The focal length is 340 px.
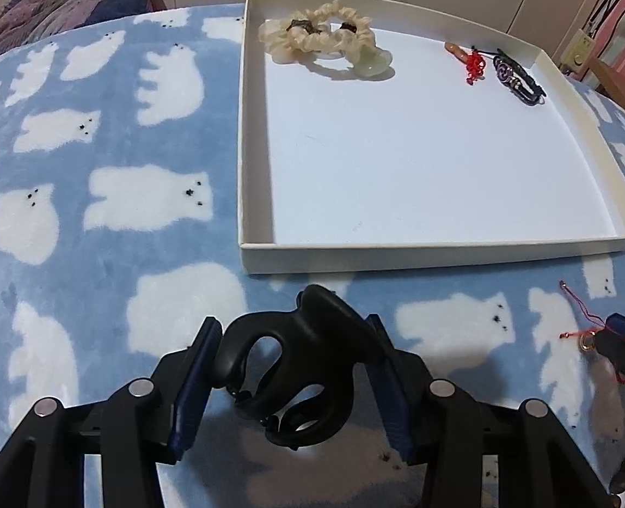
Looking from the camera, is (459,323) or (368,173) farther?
(368,173)

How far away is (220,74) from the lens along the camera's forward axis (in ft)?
0.682

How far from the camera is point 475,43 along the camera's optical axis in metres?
0.271

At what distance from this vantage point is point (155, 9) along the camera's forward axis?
72.9 centimetres

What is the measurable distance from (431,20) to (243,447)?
36.1cm

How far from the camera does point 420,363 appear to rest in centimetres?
8.8

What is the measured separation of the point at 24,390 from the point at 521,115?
1.360 ft

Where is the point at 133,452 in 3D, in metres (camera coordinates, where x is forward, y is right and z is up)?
(0.052, -0.035, -0.040)

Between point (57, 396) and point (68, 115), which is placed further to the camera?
point (68, 115)

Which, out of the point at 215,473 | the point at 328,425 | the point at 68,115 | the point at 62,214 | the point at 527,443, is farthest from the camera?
the point at 68,115

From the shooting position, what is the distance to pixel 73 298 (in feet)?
0.448

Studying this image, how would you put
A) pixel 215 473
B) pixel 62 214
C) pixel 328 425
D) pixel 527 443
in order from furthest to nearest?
pixel 62 214
pixel 215 473
pixel 328 425
pixel 527 443

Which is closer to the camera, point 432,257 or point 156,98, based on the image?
point 432,257

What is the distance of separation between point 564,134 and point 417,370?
1.060 feet

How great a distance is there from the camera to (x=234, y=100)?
200 mm

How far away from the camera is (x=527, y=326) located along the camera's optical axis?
0.171 meters

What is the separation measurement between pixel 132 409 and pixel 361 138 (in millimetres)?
189

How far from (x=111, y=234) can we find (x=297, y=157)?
112mm

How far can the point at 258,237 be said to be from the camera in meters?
0.164

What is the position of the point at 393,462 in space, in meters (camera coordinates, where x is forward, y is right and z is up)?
(0.133, 0.040, -0.098)

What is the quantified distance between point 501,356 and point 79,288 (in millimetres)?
228

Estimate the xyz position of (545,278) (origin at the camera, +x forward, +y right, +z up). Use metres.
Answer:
(0.187, 0.157, -0.018)

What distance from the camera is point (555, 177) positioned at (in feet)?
0.740
